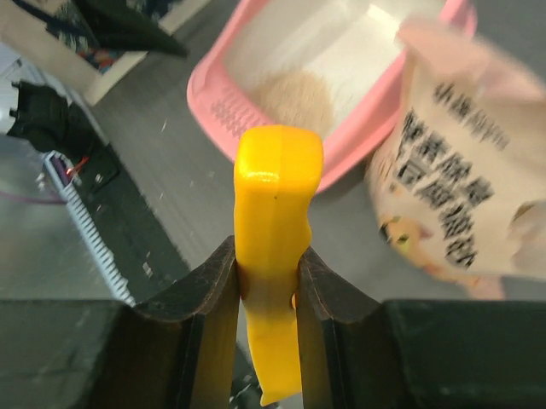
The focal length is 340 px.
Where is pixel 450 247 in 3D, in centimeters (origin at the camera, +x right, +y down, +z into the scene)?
(15.8, 3.9, 29.6)

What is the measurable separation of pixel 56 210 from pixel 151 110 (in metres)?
0.252

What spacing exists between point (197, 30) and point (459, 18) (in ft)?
1.490

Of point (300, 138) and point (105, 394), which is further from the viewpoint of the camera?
point (300, 138)

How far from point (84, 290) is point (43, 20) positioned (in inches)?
16.77

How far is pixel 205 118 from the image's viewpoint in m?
0.471

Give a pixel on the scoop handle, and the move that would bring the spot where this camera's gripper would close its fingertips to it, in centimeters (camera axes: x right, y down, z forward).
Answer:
[275, 247], offset (0.3, -0.5, -4.6)

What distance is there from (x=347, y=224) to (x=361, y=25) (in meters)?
0.333

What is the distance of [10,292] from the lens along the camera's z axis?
58.8 cm

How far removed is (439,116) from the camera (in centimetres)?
25.9

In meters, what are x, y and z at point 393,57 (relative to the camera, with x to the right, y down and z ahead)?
(0.186, -0.229, 0.516)

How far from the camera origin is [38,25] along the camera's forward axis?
1.648 feet

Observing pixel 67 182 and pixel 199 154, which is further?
pixel 67 182

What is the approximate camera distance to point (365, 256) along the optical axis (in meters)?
0.459

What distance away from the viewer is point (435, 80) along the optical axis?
24.7 cm

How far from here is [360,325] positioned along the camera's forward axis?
45mm

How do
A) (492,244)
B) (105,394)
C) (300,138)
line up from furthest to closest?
(492,244) > (300,138) > (105,394)

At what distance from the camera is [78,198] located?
1.966ft
